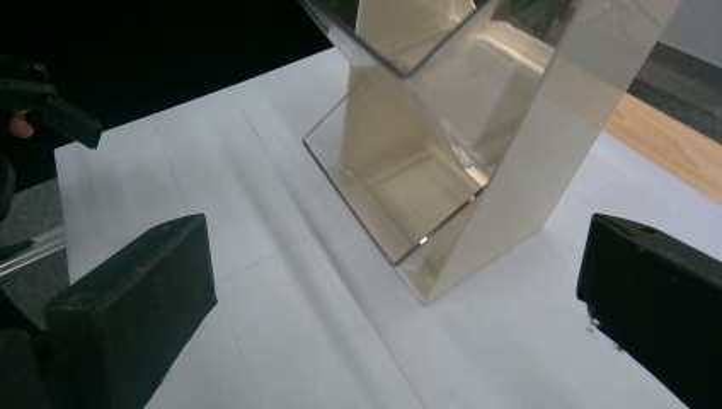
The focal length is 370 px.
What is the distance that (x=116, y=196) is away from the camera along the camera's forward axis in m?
0.357

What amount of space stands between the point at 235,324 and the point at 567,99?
257 millimetres

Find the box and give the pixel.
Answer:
(443,154)

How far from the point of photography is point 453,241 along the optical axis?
0.239m

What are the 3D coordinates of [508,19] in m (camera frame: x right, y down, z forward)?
(0.049, -0.061, 0.121)

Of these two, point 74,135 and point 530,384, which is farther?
point 74,135

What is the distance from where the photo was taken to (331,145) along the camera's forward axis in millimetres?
336

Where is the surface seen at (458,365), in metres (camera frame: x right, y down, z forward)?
(0.066, 0.109, 0.249)

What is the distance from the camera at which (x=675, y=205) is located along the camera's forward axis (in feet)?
1.025

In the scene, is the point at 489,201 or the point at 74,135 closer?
the point at 489,201

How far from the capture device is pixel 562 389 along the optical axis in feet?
0.775

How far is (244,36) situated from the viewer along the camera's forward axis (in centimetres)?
106.4

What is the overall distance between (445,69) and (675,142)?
392mm

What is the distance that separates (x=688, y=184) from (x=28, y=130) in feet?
1.782

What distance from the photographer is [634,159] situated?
34.4 centimetres

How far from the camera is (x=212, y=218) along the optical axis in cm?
33.5

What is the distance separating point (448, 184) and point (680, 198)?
197 mm

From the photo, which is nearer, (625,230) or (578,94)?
(625,230)
